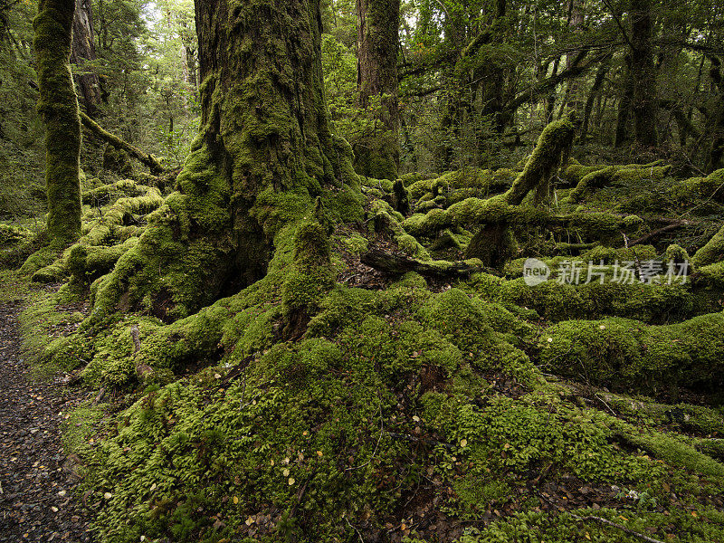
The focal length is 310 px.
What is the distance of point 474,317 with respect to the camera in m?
3.82

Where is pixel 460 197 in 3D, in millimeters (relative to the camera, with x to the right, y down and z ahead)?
(2648, -1989, 8406)

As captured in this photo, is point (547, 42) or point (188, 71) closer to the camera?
point (547, 42)

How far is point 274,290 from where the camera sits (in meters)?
4.11

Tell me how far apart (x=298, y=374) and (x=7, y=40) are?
2078cm

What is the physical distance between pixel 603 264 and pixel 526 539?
4.44 m

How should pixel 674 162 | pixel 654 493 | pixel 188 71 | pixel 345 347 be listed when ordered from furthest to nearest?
pixel 188 71
pixel 674 162
pixel 345 347
pixel 654 493

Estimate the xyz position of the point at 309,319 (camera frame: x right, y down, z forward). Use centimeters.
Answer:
(-63, 57, 368)

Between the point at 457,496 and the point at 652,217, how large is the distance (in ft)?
22.9

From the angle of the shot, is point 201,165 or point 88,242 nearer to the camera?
point 201,165

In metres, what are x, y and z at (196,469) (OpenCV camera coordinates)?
(-1.42, 1.70, 2.68)

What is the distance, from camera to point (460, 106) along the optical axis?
12.5m

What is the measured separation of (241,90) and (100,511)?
17.2ft

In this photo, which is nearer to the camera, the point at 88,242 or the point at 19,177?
the point at 88,242

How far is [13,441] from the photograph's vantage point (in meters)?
3.34

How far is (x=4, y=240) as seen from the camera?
31.3 ft

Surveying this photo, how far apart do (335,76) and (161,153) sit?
12.8m

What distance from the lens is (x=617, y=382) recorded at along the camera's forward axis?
339 cm

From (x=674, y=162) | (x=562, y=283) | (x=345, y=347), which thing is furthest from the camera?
(x=674, y=162)

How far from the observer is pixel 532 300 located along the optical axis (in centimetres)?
451

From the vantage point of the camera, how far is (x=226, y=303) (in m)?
4.32

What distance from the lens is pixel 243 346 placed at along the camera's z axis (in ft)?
11.9

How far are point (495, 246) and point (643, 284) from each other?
2125 mm
